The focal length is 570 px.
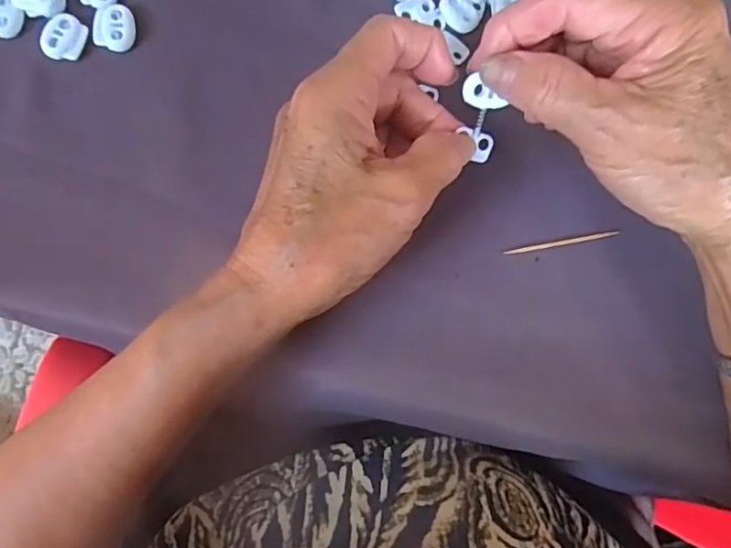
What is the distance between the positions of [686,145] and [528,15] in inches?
2.96

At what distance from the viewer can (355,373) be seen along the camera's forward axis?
27.2 cm

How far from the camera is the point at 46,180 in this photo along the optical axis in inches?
10.27

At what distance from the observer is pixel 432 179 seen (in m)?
0.223

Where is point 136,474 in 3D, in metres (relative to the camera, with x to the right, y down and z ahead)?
(-0.087, 0.076, 0.209)

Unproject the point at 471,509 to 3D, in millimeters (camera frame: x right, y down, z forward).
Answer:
(49, 111, 269)

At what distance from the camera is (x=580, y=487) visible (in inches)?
14.57

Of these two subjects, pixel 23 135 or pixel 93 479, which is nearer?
pixel 93 479

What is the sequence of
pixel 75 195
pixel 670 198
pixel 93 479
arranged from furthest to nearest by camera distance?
pixel 75 195 > pixel 670 198 > pixel 93 479

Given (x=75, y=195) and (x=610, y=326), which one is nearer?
(x=75, y=195)

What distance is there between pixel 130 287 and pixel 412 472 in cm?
16.4

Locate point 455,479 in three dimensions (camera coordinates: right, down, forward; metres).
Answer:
(0.044, 0.102, 0.283)

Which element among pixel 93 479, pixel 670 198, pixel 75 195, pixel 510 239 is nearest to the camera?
pixel 93 479

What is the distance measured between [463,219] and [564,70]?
0.274ft

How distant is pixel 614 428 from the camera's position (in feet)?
0.961

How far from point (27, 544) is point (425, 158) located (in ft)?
0.664

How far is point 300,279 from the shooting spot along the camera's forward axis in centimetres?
20.1

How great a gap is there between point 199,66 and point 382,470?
218 mm

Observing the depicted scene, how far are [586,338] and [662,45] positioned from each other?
13.8cm

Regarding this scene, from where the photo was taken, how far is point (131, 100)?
0.271 metres

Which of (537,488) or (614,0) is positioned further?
(537,488)

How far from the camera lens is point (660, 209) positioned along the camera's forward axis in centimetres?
22.9

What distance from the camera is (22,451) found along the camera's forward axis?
0.204 m
